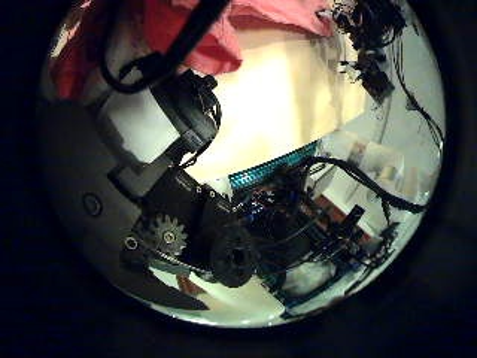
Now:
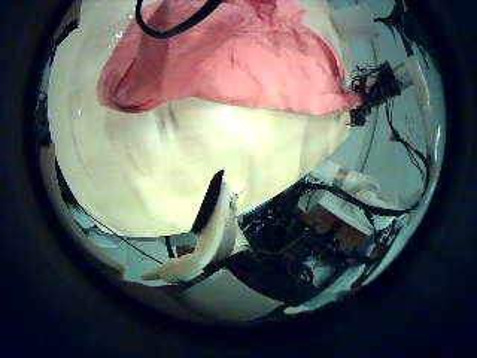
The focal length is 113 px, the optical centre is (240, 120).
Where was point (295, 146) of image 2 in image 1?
[303, 85]
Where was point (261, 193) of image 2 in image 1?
[255, 146]
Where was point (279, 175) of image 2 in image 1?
[281, 122]
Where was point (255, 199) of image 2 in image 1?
[246, 154]
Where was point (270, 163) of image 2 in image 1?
[267, 95]
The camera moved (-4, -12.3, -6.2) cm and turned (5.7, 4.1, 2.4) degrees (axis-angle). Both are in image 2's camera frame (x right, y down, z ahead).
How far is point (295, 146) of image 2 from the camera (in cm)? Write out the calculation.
Same point in image 1: (303, 85)
Lens distortion: too large to triangulate
Depth by eye ≈ 27.7 cm
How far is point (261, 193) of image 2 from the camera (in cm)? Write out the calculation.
Same point in image 1: (255, 146)
Lens distortion: too large to triangulate
Depth by eye ≈ 25.9 cm
